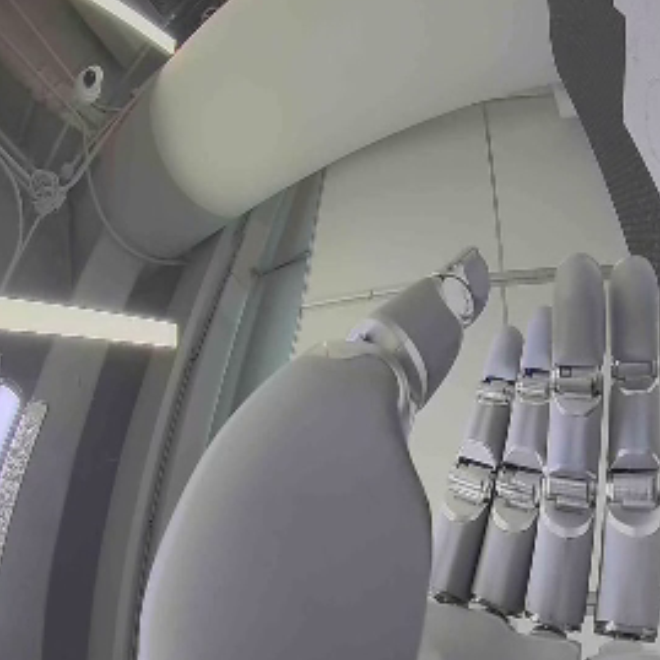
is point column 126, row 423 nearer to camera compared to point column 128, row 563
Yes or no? No
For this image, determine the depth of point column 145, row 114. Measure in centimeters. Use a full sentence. The depth at point column 145, row 114 is 144 centimeters.
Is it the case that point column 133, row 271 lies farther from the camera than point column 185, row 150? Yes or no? Yes
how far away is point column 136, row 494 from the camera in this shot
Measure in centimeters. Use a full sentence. Measured from the camera, point column 136, row 494 is 173 centimeters away.
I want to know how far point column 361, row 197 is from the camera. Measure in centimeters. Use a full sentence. The range from the camera to point column 361, row 197 is 156 centimeters.
